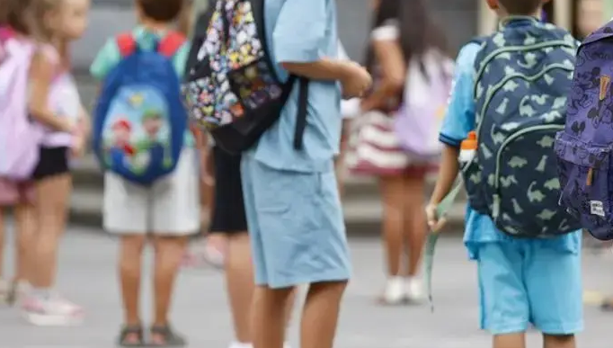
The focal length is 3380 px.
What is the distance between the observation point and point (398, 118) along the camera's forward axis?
66.9 ft

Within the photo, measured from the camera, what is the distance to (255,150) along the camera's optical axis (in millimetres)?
12088

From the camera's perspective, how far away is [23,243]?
64.9ft

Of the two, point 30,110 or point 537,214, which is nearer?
point 537,214

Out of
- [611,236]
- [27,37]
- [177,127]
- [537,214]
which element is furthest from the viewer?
[27,37]

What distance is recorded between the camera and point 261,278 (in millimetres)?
12256

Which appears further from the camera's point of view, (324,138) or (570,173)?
(324,138)

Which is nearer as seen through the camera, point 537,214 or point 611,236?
point 611,236

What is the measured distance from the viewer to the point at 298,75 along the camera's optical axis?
1196 centimetres

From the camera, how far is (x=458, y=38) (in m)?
32.9

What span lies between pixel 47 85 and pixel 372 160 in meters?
2.62

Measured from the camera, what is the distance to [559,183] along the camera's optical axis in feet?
35.2

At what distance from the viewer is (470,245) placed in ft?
37.7

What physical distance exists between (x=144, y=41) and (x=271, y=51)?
14.9 ft

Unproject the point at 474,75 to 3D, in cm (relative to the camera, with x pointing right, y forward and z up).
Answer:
(56, 1128, 33)

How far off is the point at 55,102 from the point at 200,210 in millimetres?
7500

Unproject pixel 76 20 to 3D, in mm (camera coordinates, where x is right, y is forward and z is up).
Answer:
(-1309, 19265, 876)

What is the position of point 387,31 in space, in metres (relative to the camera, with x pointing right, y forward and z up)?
(0.49, 20.35, 0.86)

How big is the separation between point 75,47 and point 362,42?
2.78 metres

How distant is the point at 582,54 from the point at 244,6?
9.42ft

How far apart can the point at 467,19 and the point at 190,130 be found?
1572 cm

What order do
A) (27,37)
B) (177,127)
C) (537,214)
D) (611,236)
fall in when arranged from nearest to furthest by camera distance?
(611,236)
(537,214)
(177,127)
(27,37)

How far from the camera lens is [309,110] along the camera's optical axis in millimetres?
12018
